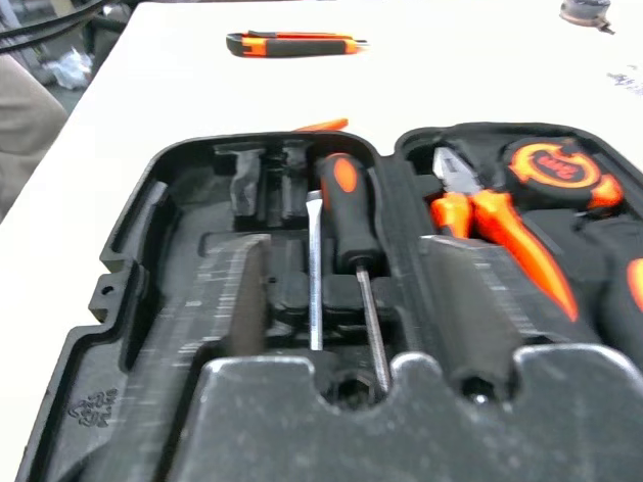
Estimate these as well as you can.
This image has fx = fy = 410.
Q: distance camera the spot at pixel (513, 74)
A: 0.392 meters
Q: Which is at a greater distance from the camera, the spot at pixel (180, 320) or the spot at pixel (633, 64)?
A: the spot at pixel (633, 64)
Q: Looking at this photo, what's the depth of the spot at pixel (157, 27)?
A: 0.482 meters
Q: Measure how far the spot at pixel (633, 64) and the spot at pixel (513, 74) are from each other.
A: 0.130 meters
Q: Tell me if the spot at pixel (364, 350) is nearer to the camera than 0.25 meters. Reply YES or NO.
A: YES
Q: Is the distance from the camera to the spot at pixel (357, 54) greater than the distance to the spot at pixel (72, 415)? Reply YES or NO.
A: YES
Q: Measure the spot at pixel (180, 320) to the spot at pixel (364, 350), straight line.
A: 0.117 meters
